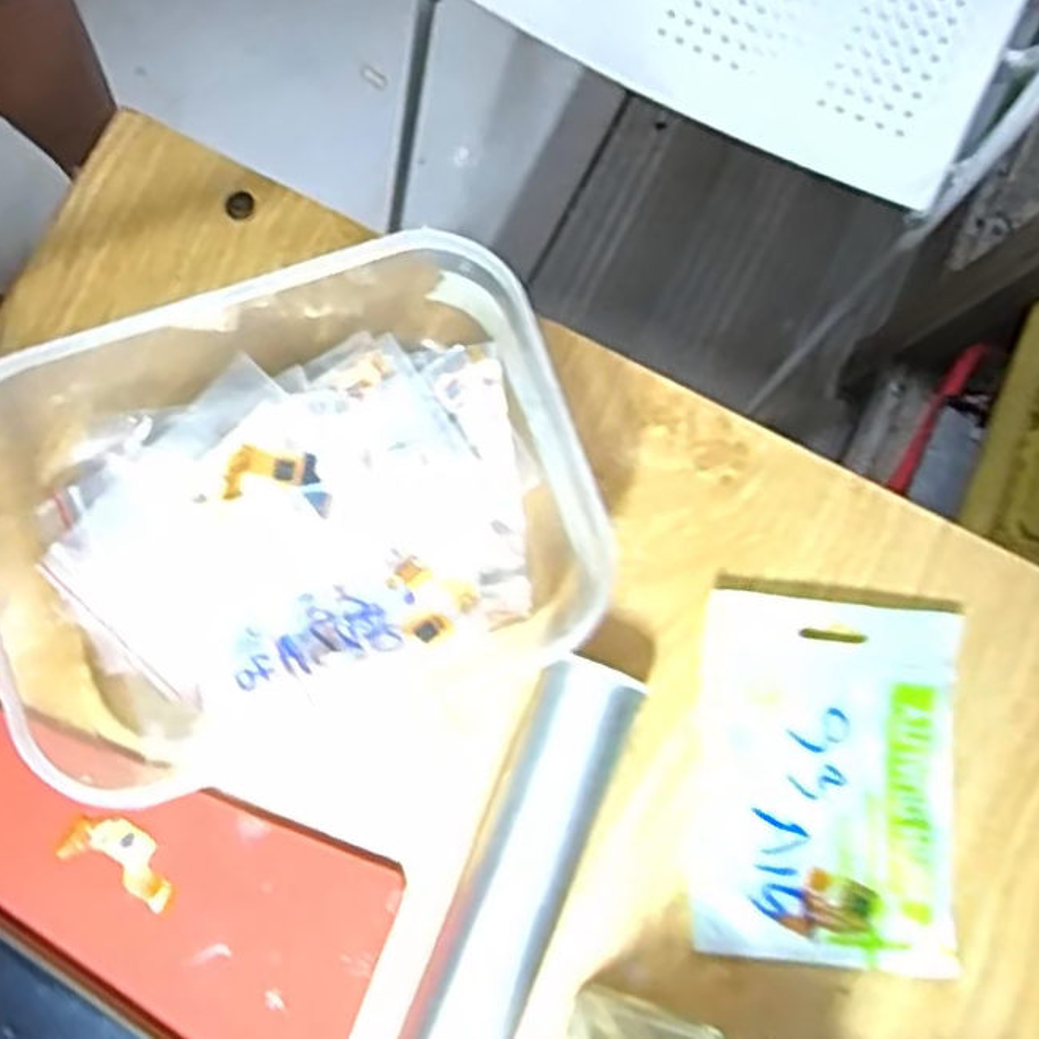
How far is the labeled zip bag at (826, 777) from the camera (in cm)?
34.4
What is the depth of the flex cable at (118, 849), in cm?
33.1
